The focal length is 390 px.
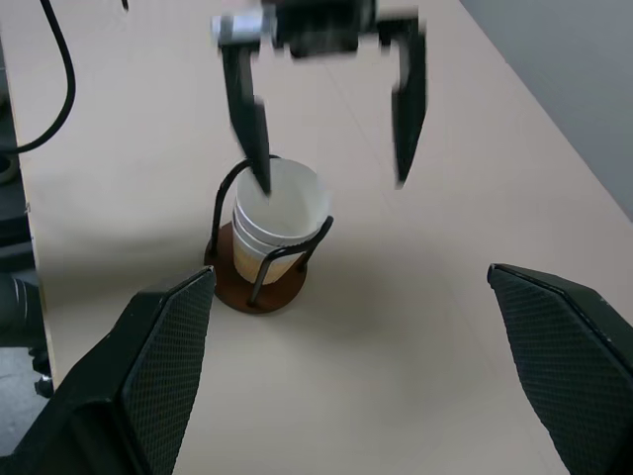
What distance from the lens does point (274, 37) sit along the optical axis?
0.187 metres

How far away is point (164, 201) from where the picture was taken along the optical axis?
1.358ft

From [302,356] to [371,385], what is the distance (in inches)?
2.96

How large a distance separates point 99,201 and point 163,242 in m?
0.080

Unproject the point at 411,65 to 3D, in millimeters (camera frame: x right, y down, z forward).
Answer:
(50, -83, 191)

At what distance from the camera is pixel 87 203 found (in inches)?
15.46

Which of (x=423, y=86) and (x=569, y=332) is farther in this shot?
(x=423, y=86)

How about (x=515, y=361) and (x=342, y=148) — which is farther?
(x=342, y=148)

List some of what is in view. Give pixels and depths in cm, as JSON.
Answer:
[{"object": "holder", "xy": [260, 280], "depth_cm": 33.1}]

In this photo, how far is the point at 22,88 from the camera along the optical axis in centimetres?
43.2

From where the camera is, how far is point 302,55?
7.95 inches

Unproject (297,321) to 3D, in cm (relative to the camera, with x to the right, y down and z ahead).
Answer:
(-1.3, 8.5, 39.1)

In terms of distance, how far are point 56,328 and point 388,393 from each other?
311mm

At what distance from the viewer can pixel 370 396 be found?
0.378m

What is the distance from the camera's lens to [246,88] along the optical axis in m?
0.195

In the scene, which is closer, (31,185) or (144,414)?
(144,414)

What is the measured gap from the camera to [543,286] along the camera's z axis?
81 mm

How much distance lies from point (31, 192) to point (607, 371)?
463 millimetres
